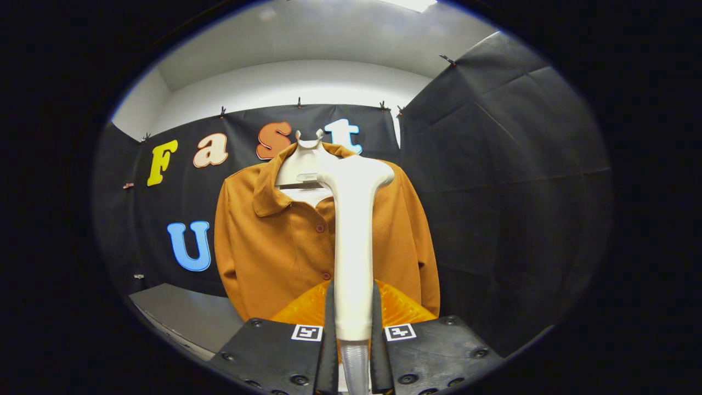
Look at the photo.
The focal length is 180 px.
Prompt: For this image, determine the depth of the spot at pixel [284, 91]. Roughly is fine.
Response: 93 centimetres.

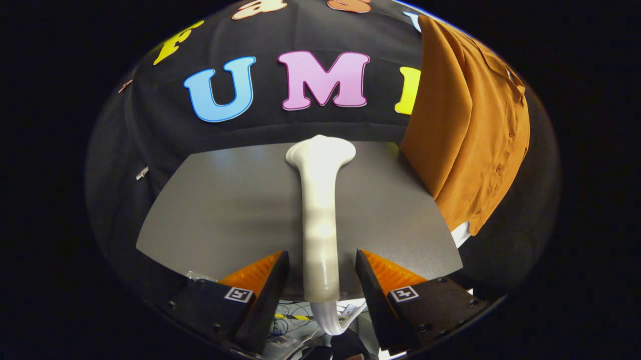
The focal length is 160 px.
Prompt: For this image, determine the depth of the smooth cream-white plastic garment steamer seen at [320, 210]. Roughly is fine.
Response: 17 centimetres.

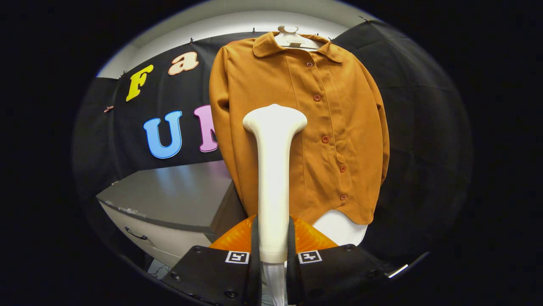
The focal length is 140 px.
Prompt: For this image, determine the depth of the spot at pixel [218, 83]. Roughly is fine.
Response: 24 centimetres.

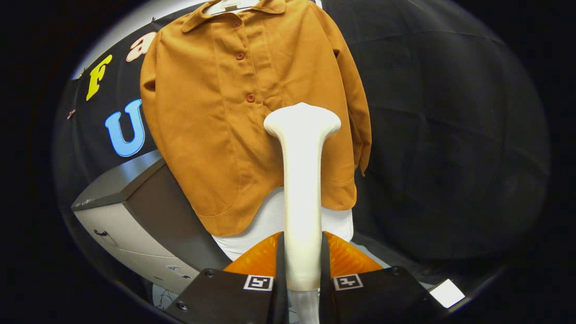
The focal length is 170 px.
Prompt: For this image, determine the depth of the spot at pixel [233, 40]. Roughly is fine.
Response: 23 centimetres.

